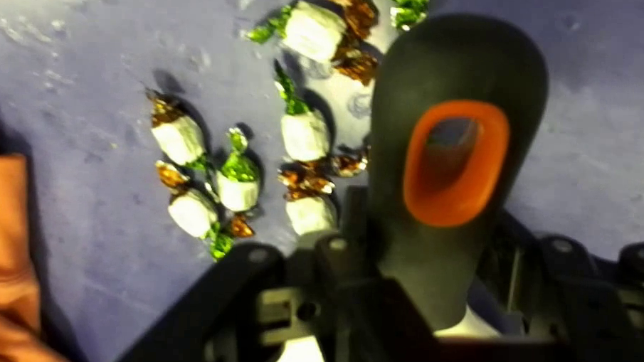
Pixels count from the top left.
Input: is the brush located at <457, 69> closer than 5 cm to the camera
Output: no
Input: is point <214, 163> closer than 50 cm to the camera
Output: yes
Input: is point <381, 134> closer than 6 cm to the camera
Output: no
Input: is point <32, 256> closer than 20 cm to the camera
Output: no
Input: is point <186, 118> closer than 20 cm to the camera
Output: no
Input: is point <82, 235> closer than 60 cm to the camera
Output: yes
